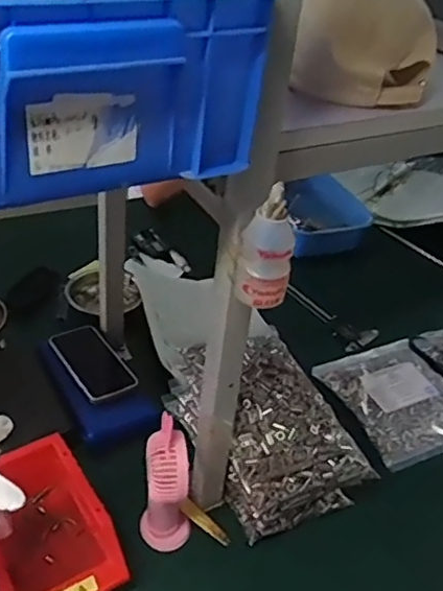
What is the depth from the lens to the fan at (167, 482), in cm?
70.9
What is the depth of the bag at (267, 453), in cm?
79.2
